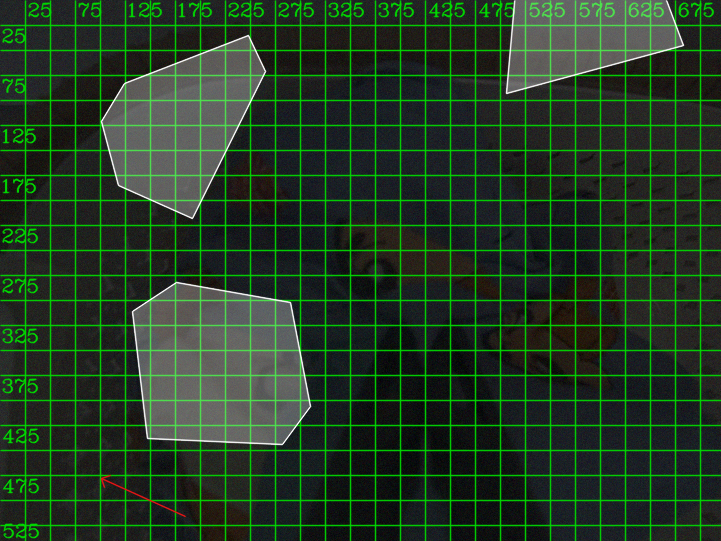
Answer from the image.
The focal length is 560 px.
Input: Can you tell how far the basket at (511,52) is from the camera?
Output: roughly 0.138 meters
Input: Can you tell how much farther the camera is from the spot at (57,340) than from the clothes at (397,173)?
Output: roughly 0.039 meters
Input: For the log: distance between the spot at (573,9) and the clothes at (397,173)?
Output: roughly 0.104 meters
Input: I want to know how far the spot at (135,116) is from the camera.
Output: roughly 0.133 meters
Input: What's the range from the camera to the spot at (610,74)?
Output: roughly 0.145 meters
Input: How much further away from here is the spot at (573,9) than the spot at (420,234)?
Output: roughly 0.060 meters
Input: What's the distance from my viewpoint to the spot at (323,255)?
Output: roughly 0.110 meters
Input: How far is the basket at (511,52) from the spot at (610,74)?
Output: roughly 0.031 meters
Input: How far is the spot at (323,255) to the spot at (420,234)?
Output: roughly 0.019 meters
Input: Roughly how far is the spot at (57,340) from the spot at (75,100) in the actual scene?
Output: roughly 0.058 meters
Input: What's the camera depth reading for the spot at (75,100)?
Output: roughly 0.127 meters
